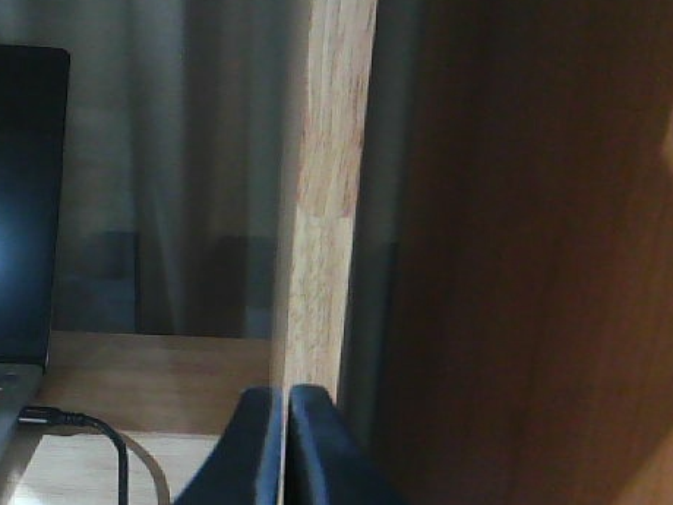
I'm trying to tell which is farther from the camera, the point at x=467, y=330 or the point at x=542, y=192. Answer: the point at x=467, y=330
Verify: the point at x=5, y=375 has smaller depth from the camera than the point at x=628, y=397. Answer: no
So how far away from us is the point at x=160, y=435 in this picture? Answer: around 474 mm
Which is nearer in depth, the point at x=490, y=274 or the point at x=356, y=173? Answer: the point at x=356, y=173
Length of the straight line joining the point at x=628, y=397 and the point at x=356, y=173? Answer: around 214 mm
